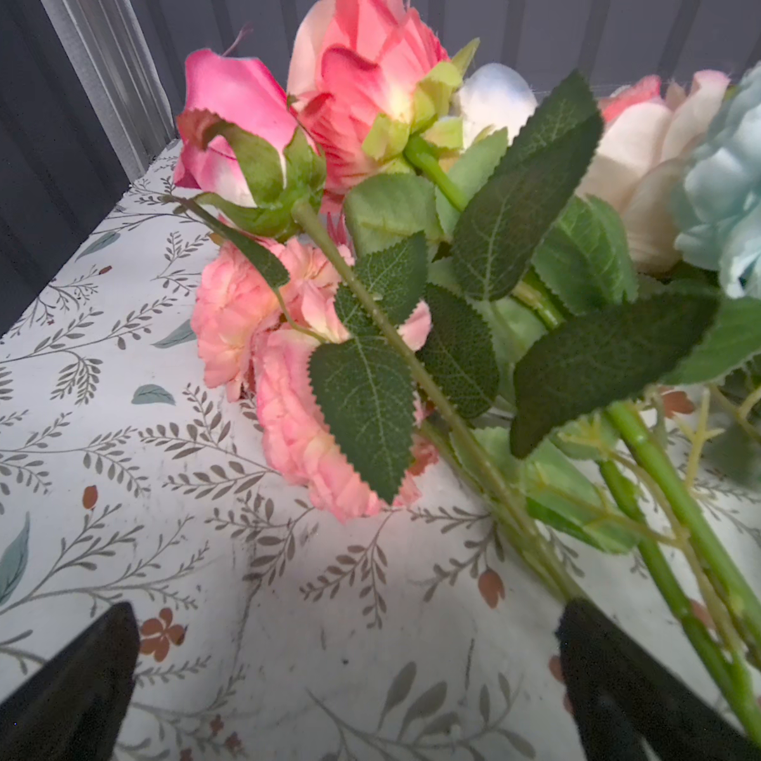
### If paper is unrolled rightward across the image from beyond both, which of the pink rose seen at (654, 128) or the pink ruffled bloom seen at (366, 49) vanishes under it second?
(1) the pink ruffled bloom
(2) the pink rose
2

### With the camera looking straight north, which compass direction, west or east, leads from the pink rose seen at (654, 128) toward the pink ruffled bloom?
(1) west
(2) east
1

